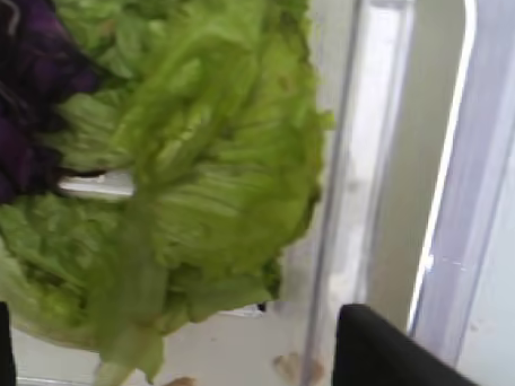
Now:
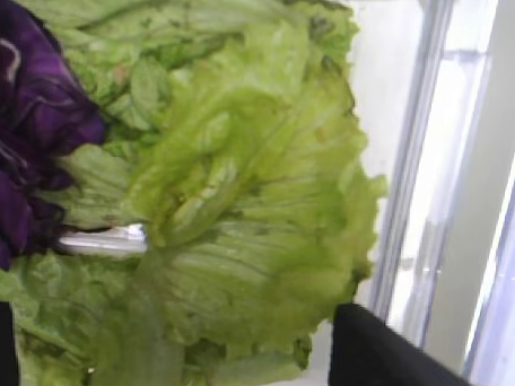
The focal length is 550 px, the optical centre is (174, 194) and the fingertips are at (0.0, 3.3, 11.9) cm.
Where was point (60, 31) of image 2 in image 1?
out of view
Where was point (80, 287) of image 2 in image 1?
[77, 224]
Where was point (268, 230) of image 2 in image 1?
[240, 172]
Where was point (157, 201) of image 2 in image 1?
[141, 141]
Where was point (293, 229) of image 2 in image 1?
[261, 169]
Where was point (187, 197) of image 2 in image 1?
[169, 141]
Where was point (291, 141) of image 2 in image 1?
[257, 87]
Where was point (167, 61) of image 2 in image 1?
[147, 15]
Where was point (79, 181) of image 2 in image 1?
[74, 126]
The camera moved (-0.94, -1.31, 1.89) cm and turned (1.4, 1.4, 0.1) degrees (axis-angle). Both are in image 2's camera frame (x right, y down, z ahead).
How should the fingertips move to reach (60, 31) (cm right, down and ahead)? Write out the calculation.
Match in image 1: out of view, so can't triangulate
Estimated depth: about 14.2 cm
Right of the camera = (x - centre x) * depth / focal length = (60 - 174) * 14.2 / 550 = -2.9 cm
Down from the camera = (y - centre y) * depth / focal length = (31 - 194) * 14.2 / 550 = -4.2 cm
Offset = (right, down, depth) - fingertips = (-2.9, -4.2, 14.2) - (0.0, 3.3, 11.9) = (-2.9, -7.5, 2.3) cm
Would closing now pinch that exact spot? no
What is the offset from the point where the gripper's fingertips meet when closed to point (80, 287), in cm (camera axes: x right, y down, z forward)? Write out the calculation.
Match in image 1: (77, 224)
Lens distortion: small
With the camera's turn undone = (77, 224) rotated by (-1.4, -1.4, -0.1) degrees = (63, 238)
Shift in y = 238 - 287 = -49 px
Pixels from centre = 238 - 194 = 44 px
Depth = (focal length * move down - pixels from centre * move ahead) / shift = (550 * (-1.31) - 44 * 1.89) / (-49) = (-720.5 - 83.16) / (-49) = -803.66 / (-49) = 16.4 cm
Right of the camera = (x - centre x) * depth / focal length = (80 - 174) * 16.4 / 550 = -2.8 cm
Down from the camera = (y - centre y) * depth / focal length = (287 - 194) * 16.4 / 550 = 2.8 cm
Offset = (right, down, depth) - fingertips = (-2.8, 2.8, 16.4) - (0.0, 3.3, 11.9) = (-2.8, -0.5, 4.5) cm
Would closing now pinch that exact spot? no
